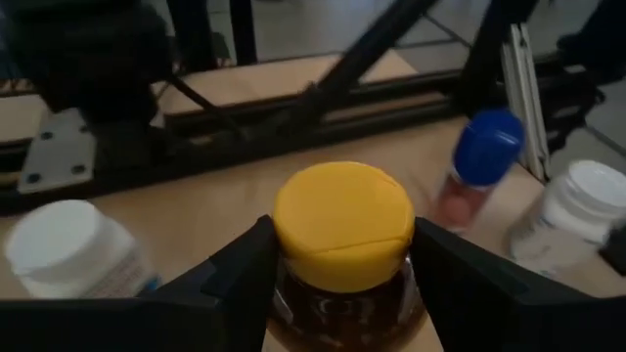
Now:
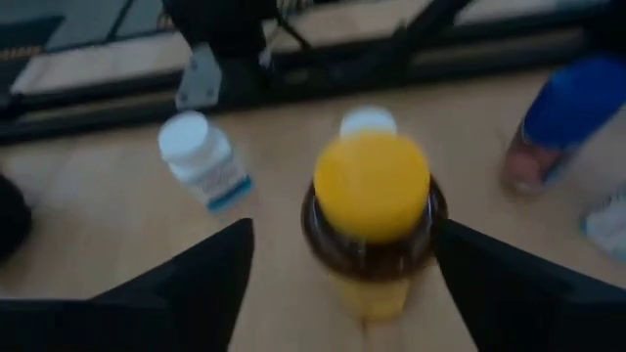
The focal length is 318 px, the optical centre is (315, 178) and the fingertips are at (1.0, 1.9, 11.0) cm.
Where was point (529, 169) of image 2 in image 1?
[462, 209]
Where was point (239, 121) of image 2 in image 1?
[126, 201]
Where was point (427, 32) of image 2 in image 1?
[338, 90]
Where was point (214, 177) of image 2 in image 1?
[108, 286]
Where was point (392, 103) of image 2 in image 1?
[313, 160]
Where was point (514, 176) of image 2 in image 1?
[447, 218]
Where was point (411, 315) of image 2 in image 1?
out of view
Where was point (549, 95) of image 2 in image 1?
[472, 141]
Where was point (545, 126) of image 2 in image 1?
[476, 167]
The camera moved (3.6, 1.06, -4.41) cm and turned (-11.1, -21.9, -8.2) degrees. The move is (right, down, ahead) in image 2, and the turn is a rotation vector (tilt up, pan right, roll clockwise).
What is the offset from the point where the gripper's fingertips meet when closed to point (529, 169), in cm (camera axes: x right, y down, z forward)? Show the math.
Match in image 1: (462, 209)
Lens distortion: small
Corrected for the turn = (462, 209) rotated by (11.1, 21.9, 8.2) degrees = (646, 184)
Shift in x = 646 - 529 = 117 px
Pixels from centre = 646 - 315 = 331 px
Depth = (focal length × move right - pixels from centre × move ahead) / shift = (318 × 3.6 - 331 × (-4.41)) / 117 = (1144.8 - (-1459.71)) / 117 = 2604.51 / 117 = 22.3 cm
Right of the camera ≈ 15.2 cm
Down from the camera ≈ -0.6 cm
From the fingertips = (right, down, depth) - fingertips = (15.2, -0.6, 22.3) - (1.0, 1.9, 11.0) = (14.2, -2.5, 11.3) cm
Between the fingers? no
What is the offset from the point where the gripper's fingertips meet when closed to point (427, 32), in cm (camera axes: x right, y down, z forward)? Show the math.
Match in image 1: (338, 90)
Lens distortion: small
Corrected for the turn = (338, 90) rotated by (11.1, 21.9, 8.2) degrees = (499, 17)
Shift in x = 499 - 427 = 72 px
Pixels from centre = 499 - 315 = 184 px
Depth = (focal length × move right - pixels from centre × move ahead) / shift = (318 × 3.6 - 184 × (-4.41)) / 72 = (1144.8 - (-811.44)) / 72 = 1956.24 / 72 = 27.2 cm
Right of the camera ≈ 9.7 cm
Down from the camera ≈ -12.6 cm
From the fingertips = (right, down, depth) - fingertips = (9.7, -12.6, 27.2) - (1.0, 1.9, 11.0) = (8.7, -14.5, 16.2) cm
Between the fingers? no
